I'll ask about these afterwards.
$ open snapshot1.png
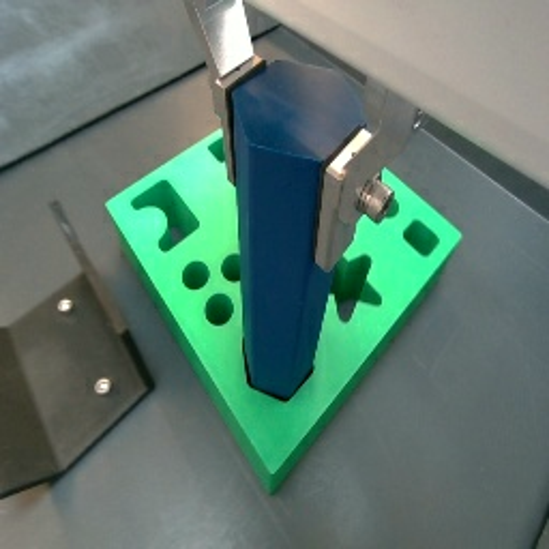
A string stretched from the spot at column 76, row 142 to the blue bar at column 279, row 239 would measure 393 mm.
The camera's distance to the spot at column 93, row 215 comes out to 364 mm.
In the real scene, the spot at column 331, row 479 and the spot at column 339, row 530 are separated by 26 mm, point to point.
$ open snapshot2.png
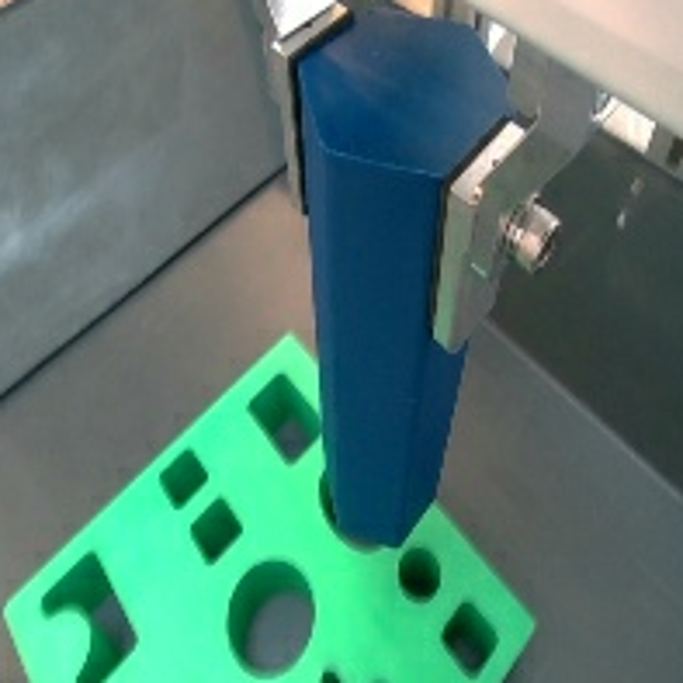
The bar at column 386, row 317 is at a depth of 140 mm.
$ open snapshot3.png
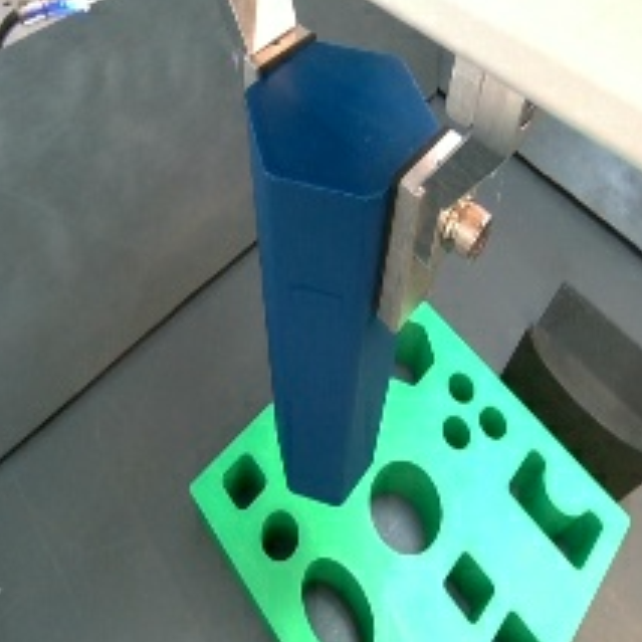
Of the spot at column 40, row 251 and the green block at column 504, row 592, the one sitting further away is the spot at column 40, row 251.
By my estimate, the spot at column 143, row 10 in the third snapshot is 422 mm from the camera.
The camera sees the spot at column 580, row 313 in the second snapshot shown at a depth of 393 mm.
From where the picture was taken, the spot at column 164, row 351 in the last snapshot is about 442 mm away.
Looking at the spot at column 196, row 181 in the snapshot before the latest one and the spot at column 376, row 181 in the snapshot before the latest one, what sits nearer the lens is the spot at column 376, row 181 in the snapshot before the latest one.
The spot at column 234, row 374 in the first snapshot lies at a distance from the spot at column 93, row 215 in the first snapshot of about 235 mm.
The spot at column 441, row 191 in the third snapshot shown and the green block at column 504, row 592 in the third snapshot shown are 279 mm apart.
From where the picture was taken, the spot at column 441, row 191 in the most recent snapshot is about 114 mm away.
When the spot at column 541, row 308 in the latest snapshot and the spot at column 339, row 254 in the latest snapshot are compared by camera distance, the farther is the spot at column 541, row 308 in the latest snapshot.
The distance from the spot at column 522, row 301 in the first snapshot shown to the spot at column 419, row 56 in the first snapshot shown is 344 mm.
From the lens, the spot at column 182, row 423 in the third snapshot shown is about 411 mm away.
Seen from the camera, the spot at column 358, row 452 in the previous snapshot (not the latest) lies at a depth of 178 mm.
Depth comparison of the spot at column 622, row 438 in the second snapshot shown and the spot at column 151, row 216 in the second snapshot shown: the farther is the spot at column 151, row 216 in the second snapshot shown.
